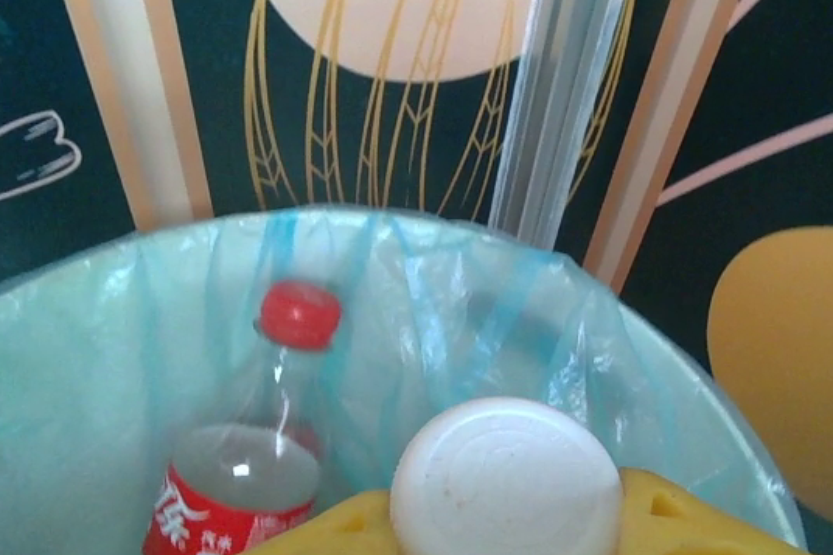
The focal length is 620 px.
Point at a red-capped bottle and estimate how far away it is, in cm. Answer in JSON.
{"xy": [241, 482], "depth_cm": 24.3}
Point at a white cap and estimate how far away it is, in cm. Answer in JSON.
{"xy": [507, 493], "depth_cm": 8.0}
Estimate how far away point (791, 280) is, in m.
0.334
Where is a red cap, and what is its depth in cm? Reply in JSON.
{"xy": [299, 314], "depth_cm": 23.6}
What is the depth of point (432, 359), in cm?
25.4
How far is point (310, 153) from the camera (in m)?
0.377
